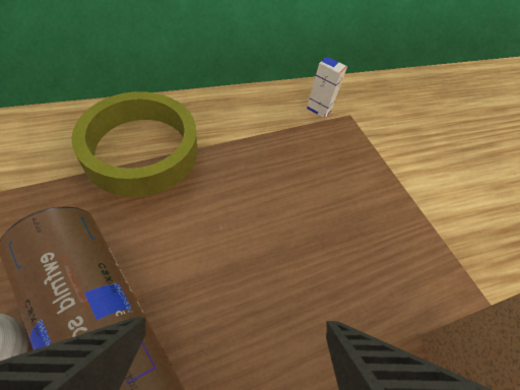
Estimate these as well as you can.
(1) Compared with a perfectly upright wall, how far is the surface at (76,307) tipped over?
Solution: 85°.
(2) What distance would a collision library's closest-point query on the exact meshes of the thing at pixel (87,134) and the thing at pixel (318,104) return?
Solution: 12cm.
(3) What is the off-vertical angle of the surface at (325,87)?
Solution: 0°.
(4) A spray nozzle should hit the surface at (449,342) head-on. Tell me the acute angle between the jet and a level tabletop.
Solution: 0°.
